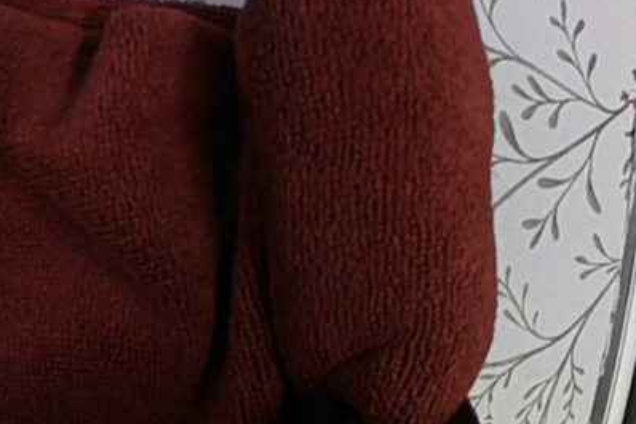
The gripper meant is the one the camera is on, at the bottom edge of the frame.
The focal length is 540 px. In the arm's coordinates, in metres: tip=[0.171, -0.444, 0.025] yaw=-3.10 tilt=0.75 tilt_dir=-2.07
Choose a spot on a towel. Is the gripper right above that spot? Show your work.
Towel: at (178, 216)
Where the gripper would land: (401, 411)
Error right in the image ~ -0.041 m
Error up in the image ~ 0.037 m
Image right, in the arm's axes = (cos(yaw), sin(yaw)) = (cos(-3.10), sin(-3.10)) = (-0.999, -0.042)
Image up, in the arm's axes = (-sin(yaw), cos(yaw)) = (0.042, -0.999)
Move = error right * image right + error up * image up = -0.041 * (-0.999, -0.042) + 0.037 * (0.042, -0.999) = (0.043, -0.035) m
Goal = tip + move = (0.171, -0.444) + (0.043, -0.035) = (0.214, -0.479) m
Length of the move = sqrt(0.043**2 + (-0.035)**2) = 0.055 m
Lined up (within 0.02 m)? 0.055 >= 0.02, so no
